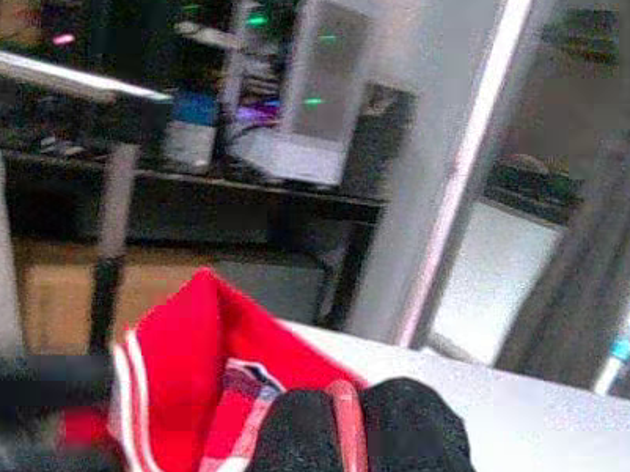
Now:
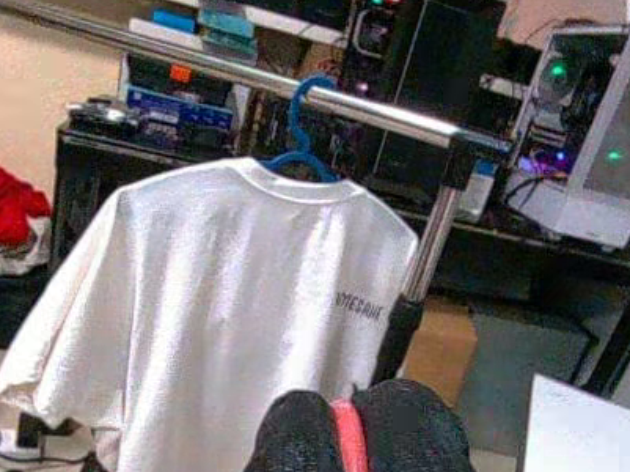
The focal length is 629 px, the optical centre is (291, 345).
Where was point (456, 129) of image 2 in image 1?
[119, 86]
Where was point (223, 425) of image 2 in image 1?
out of view
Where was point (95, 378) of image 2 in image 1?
out of view
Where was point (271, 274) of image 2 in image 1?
out of view
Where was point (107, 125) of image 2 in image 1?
out of view
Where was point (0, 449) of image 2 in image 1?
out of view
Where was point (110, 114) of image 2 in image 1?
out of view
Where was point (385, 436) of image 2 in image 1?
on the gripper
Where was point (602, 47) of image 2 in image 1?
out of view
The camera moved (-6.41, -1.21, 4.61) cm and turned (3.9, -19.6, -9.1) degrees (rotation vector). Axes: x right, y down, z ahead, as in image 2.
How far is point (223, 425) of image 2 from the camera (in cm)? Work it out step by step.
Match in image 1: out of view, so can't triangulate
Depth ≈ 71.1 cm
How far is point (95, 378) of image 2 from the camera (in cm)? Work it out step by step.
Match in image 1: out of view, so can't triangulate
Depth ≈ 63.9 cm
